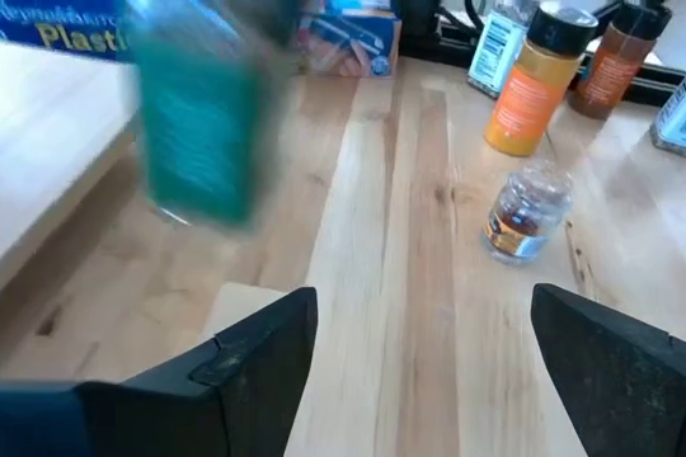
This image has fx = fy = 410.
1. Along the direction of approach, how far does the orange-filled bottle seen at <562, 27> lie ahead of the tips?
22.0 cm.
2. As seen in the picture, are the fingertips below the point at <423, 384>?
No.
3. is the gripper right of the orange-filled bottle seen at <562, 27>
No.
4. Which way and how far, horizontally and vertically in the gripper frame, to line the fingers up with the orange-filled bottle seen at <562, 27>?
Right 11.4 cm, up 9.3 cm.
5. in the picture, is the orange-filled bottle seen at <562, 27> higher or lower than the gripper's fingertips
Higher.
